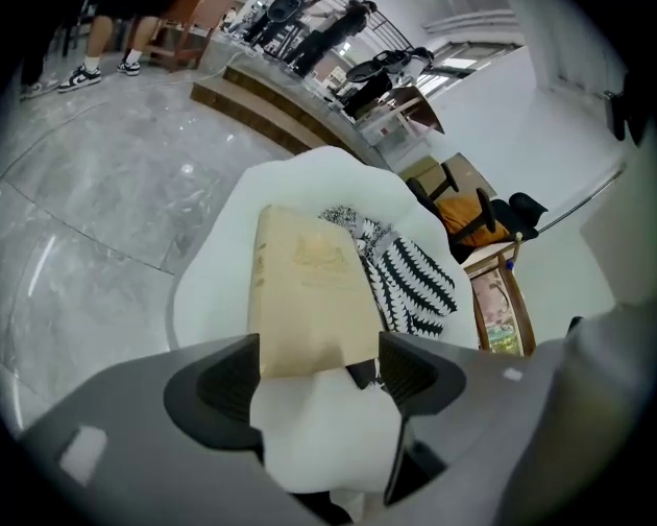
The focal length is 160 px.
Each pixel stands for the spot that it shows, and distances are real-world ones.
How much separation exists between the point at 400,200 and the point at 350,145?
1.064 m

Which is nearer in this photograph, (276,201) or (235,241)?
(235,241)

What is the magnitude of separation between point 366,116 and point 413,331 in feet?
8.465

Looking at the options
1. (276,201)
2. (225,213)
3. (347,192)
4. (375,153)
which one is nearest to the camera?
(225,213)

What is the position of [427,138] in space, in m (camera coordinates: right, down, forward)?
(1.274, -1.588, 1.498)

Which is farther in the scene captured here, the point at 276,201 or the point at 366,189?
the point at 366,189

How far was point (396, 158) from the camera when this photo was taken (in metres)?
1.536

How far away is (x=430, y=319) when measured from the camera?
41.5 centimetres

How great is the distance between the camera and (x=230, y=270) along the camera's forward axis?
0.683 ft

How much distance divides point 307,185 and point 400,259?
353 millimetres

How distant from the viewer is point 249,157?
608 mm

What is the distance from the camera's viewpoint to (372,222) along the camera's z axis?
1.400 feet

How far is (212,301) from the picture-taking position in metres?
0.177

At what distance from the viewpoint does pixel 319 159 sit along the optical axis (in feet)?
1.133

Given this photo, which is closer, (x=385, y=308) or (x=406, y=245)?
(x=385, y=308)

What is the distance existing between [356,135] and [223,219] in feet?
5.531

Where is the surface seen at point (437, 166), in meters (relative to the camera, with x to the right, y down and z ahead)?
(1.141, -0.998, 1.293)

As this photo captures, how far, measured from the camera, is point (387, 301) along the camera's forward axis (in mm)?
369

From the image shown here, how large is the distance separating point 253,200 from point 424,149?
2.055 m

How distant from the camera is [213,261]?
0.644 ft

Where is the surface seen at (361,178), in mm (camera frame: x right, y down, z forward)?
(92, -233, 399)

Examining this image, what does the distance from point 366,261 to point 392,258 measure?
158mm

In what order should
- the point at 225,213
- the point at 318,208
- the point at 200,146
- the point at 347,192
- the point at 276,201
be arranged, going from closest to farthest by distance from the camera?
1. the point at 225,213
2. the point at 276,201
3. the point at 318,208
4. the point at 347,192
5. the point at 200,146
